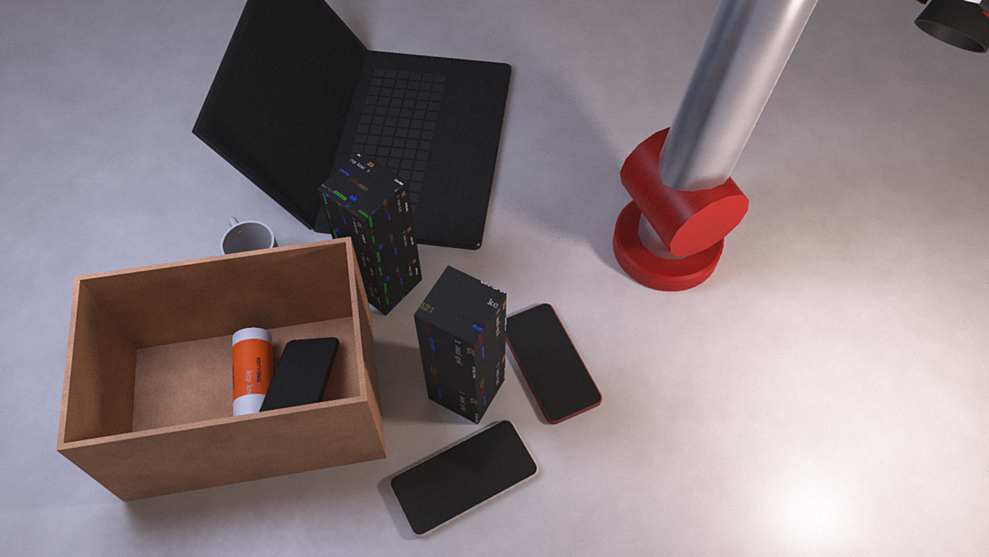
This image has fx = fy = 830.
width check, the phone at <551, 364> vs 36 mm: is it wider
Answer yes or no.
Yes
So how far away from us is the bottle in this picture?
980 mm
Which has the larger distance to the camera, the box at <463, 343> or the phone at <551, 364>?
The phone
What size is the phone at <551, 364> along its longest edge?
151 mm
